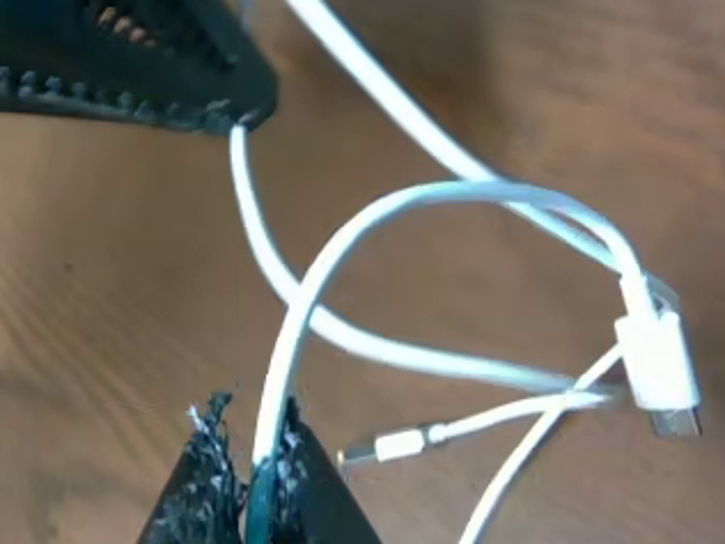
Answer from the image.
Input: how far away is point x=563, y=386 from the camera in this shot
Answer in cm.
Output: Maybe 23.3 cm.
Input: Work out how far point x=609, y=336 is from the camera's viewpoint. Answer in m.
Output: 0.241 m, roughly.
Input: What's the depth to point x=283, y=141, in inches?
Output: I'd say 12.9 in.
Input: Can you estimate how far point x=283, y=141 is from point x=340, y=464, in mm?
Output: Straight line: 146 mm.
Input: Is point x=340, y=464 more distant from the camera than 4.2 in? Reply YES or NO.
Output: YES
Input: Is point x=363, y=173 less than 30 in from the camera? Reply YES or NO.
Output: YES
